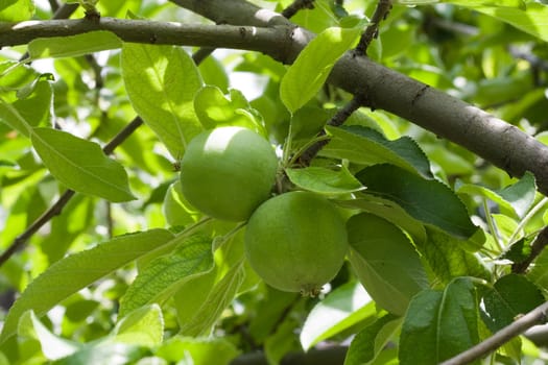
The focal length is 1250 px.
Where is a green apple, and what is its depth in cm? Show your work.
Pixel: (296, 242)
Endpoints: (246, 226), (343, 257)
Size in pixels = √((343 - 246)² + (257 - 226)²) = 102 px
Real size ≈ 4.4 cm
Depth = focal length · real size / size in pixels = 1250 · 4.4 / 102 = 53.9 cm
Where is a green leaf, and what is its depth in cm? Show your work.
Pixel: (420, 198)
Endpoints: (363, 169), (477, 228)
Size in pixels = √((477 - 363)² + (228 - 169)²) = 128 px
Real size ≈ 5.7 cm
Depth = focal length · real size / size in pixels = 1250 · 5.7 / 128 = 55.7 cm
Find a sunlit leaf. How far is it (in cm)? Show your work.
Pixel: (163, 92)
Endpoints: (144, 45), (186, 147)
Size in pixels = √((186 - 144)² + (147 - 45)²) = 110 px
Real size ≈ 5.5 cm
Depth = focal length · real size / size in pixels = 1250 · 5.5 / 110 = 62.5 cm
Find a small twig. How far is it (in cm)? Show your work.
Pixel: (331, 122)
Endpoints: (300, 164), (359, 96)
Size in pixels = √((359 - 300)² + (164 - 96)²) = 90 px
Real size ≈ 4.4 cm
Depth = focal length · real size / size in pixels = 1250 · 4.4 / 90 = 61.1 cm
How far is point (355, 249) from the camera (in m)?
0.585
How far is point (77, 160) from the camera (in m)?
0.613
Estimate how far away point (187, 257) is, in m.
0.576
